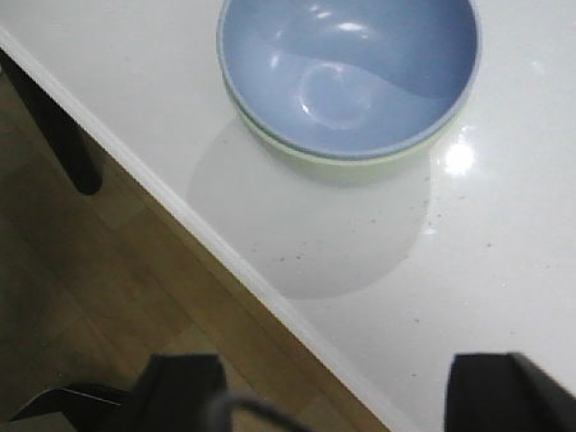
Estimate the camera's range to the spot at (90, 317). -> 1172 mm.
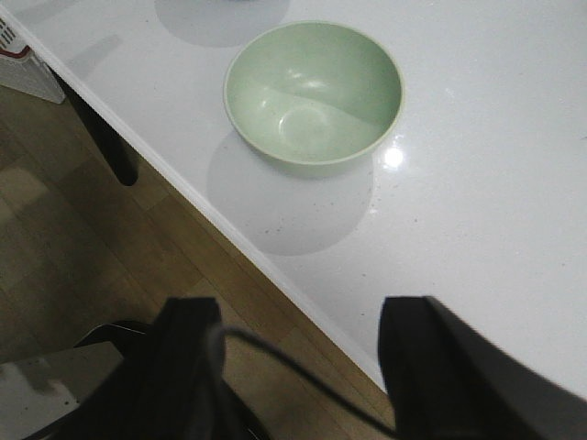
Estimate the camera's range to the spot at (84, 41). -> 432 mm.
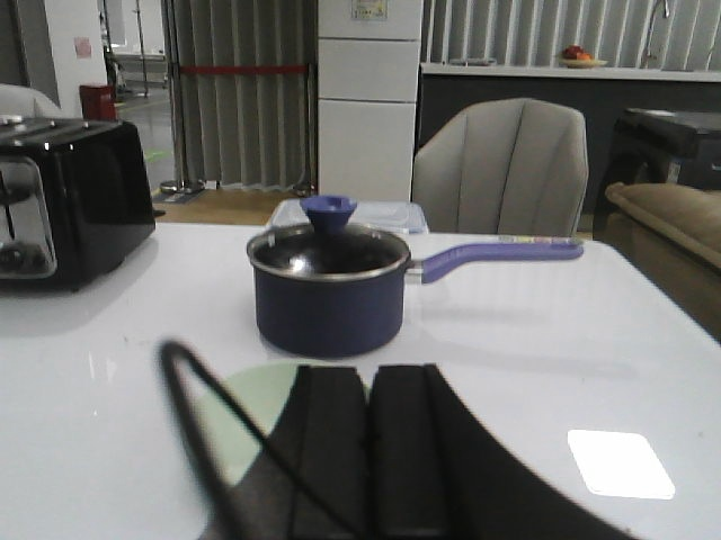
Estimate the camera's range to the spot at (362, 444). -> 89 mm.
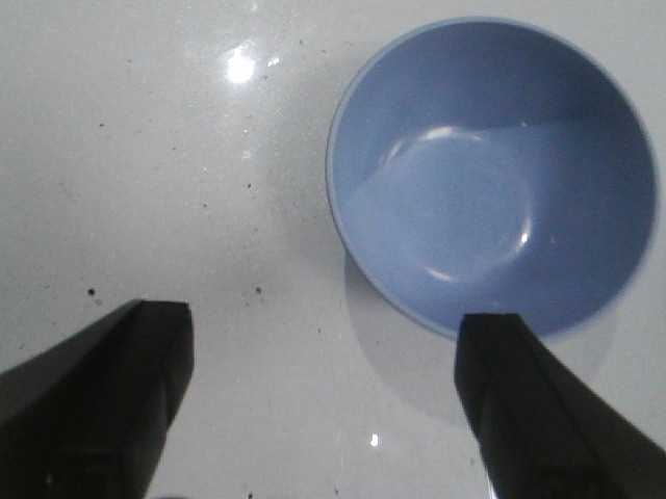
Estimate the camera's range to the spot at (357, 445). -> 235 mm.
